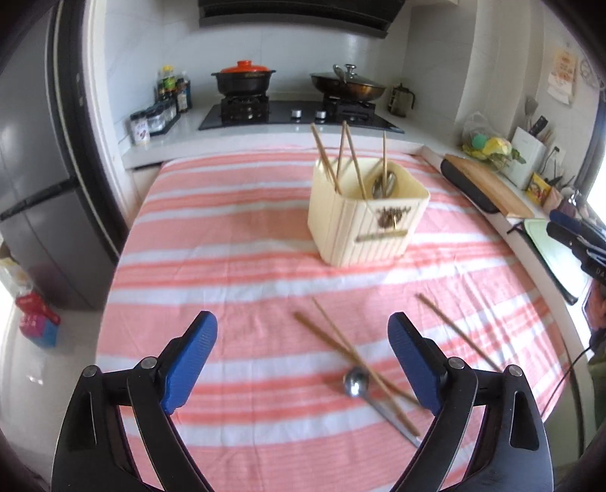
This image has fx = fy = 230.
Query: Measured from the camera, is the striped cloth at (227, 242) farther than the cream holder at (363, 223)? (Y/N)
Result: Y
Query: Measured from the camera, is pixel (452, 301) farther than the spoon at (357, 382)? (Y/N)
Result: Y
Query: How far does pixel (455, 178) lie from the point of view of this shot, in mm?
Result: 594 millimetres
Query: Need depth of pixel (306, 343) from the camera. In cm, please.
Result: 27.5 centimetres
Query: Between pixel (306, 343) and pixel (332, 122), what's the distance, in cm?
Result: 73.7 centimetres
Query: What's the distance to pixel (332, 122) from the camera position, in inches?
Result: 28.9 inches
